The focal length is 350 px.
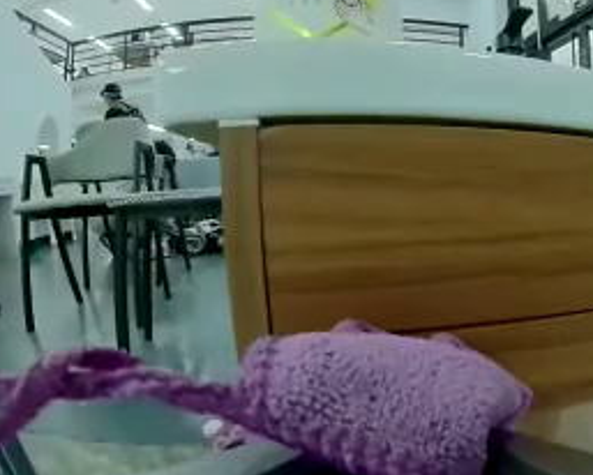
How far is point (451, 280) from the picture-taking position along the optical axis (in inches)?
4.33

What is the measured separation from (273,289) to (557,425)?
149 mm

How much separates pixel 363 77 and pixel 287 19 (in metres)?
0.10

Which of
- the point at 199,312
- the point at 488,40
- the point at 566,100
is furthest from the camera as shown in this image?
the point at 488,40

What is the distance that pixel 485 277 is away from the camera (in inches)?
4.28

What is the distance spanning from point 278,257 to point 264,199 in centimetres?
1.9

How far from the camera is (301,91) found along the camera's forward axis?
107mm

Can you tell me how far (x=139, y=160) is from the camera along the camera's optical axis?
4.152 ft

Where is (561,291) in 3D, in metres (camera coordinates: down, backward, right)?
(0.021, -0.106, 0.100)

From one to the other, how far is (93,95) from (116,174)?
496.4 centimetres

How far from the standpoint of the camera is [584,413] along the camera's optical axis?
12.0 centimetres

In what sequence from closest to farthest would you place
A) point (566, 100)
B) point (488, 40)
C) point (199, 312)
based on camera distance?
point (566, 100) → point (199, 312) → point (488, 40)

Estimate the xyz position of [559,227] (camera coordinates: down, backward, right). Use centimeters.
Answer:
(-0.5, -10.3, 9.5)

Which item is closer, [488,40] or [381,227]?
[381,227]

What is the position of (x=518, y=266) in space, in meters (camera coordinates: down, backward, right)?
(0.010, -0.107, 0.078)

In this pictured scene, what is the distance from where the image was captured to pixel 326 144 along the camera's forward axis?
0.11 meters

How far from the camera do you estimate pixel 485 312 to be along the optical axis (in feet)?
0.36

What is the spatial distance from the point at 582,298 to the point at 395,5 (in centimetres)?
18.2

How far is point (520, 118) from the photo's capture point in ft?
0.33

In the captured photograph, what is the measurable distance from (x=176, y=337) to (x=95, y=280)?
1115 mm

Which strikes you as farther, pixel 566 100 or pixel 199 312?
pixel 199 312

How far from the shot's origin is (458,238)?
4.24 inches

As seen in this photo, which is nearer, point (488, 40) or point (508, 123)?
point (508, 123)
